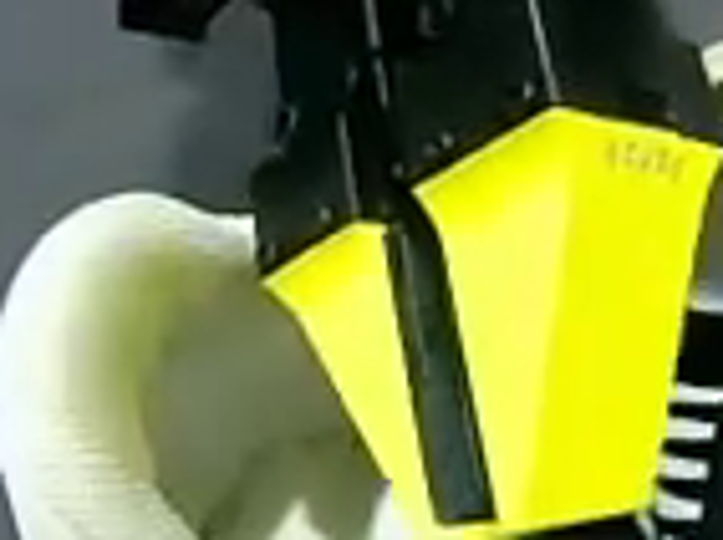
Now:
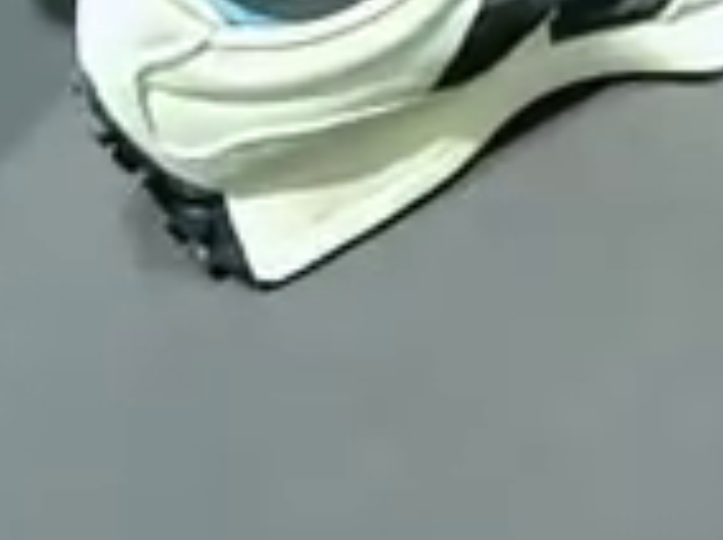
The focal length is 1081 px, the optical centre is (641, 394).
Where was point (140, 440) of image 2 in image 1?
out of view
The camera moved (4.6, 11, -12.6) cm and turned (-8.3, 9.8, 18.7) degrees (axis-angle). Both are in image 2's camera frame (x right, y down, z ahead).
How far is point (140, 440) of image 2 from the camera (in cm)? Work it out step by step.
Match in image 1: out of view, so can't triangulate
Depth by eye ≈ 29.0 cm
